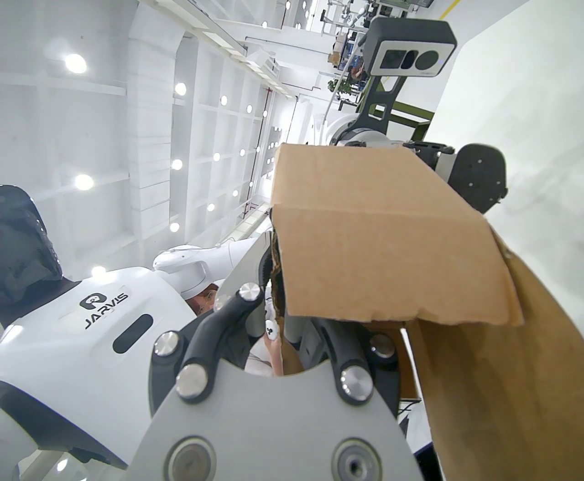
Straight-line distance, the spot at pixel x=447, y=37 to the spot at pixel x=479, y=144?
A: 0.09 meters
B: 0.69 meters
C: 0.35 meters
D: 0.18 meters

A

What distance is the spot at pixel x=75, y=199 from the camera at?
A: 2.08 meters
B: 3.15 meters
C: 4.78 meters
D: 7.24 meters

B

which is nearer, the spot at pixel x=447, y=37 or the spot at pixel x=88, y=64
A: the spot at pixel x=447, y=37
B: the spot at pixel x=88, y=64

A

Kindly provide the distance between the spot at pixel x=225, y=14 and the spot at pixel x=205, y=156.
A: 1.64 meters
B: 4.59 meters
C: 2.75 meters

C

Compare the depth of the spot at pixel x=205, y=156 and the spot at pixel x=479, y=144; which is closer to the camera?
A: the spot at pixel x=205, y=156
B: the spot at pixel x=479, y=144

B

